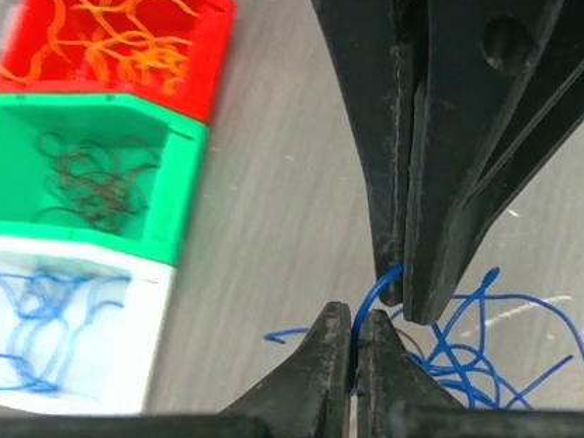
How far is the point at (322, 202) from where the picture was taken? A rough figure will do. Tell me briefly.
Roughly 49 centimeters.

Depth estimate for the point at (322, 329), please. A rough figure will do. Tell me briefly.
12 centimeters.

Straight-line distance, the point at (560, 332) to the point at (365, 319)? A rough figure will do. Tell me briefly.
~32 centimeters

